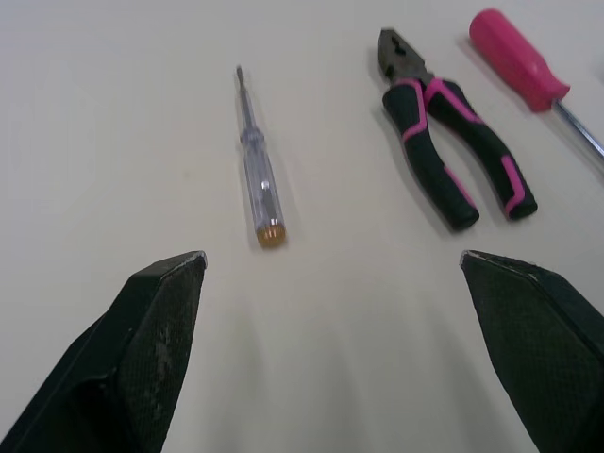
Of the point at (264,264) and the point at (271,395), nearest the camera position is the point at (271,395).
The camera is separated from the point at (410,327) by 158mm.
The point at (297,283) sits 170mm from the camera.
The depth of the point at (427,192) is 192mm.
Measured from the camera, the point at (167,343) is 73mm away.
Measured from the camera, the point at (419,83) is 220mm away.
